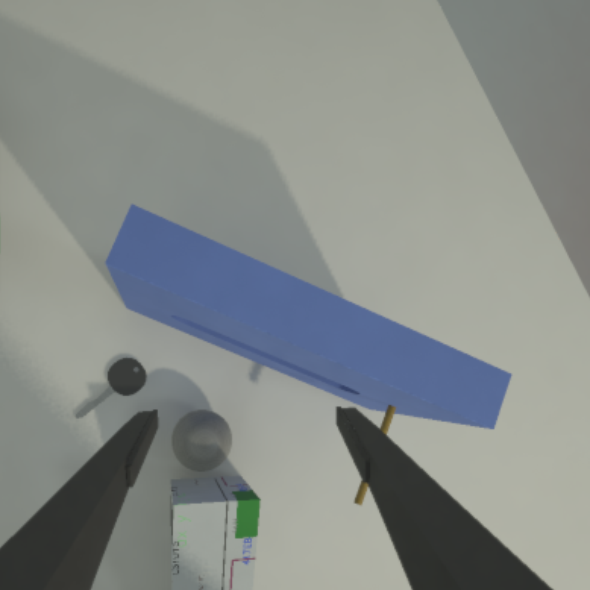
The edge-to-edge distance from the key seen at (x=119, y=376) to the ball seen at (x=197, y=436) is 1.5 inches.
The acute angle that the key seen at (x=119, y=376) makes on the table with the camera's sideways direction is 31°.
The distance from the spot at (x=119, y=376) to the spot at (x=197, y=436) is 3.0 inches.
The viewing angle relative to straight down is 18°.
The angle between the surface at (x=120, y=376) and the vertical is 90°.
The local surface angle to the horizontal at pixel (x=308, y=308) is 0°.
